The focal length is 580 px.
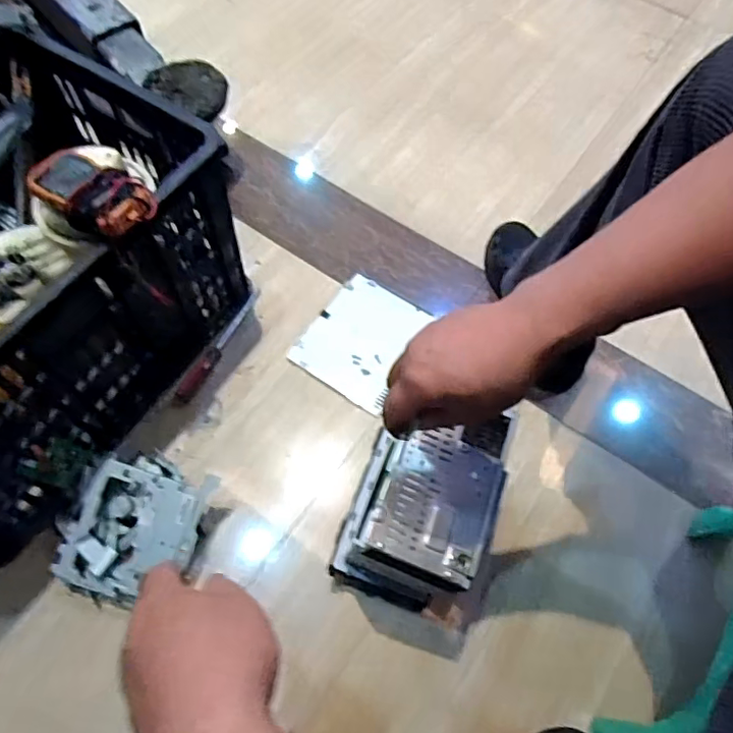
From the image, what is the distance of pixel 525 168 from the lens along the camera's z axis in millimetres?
1008

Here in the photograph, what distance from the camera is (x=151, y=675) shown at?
0.254m

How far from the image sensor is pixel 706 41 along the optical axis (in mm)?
1215

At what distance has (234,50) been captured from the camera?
1.137 m

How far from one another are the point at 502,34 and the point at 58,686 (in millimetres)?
1321

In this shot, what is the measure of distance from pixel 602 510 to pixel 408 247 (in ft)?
1.552

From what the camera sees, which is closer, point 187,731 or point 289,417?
point 187,731

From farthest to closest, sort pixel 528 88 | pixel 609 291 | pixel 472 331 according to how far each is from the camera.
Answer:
pixel 528 88 > pixel 472 331 > pixel 609 291

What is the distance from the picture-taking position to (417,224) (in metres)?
0.933

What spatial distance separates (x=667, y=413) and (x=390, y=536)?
48.8 cm

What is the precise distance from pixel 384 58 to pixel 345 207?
1.298ft

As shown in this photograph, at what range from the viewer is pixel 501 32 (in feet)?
3.851

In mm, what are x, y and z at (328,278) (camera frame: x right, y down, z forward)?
(-59, -136, 885)

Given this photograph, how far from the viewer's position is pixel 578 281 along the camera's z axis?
348mm

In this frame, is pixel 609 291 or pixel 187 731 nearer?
pixel 187 731

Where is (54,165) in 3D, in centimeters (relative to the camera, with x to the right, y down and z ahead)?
(-30.7, -19.8, 56.5)

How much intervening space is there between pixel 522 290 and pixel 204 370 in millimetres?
536

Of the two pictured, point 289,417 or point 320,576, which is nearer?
point 320,576

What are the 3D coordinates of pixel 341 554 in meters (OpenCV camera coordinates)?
(-0.028, 0.213, 0.653)

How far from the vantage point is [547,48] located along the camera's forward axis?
3.802 feet

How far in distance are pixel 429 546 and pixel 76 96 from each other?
0.690 metres

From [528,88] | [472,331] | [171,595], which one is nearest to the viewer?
[171,595]

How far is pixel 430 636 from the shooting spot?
0.658m
